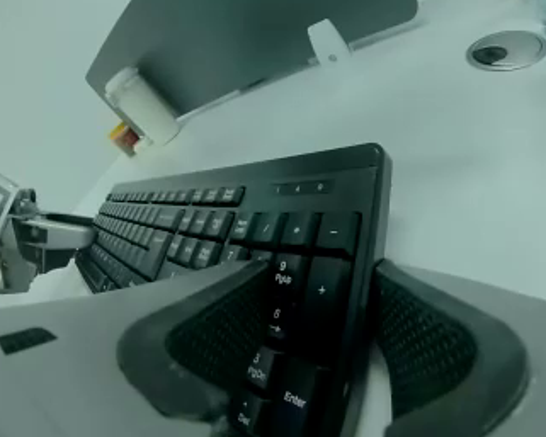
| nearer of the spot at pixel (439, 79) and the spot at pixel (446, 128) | the spot at pixel (446, 128) |
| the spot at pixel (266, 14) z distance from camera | 26 cm |
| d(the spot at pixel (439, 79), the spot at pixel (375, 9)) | 14 cm |
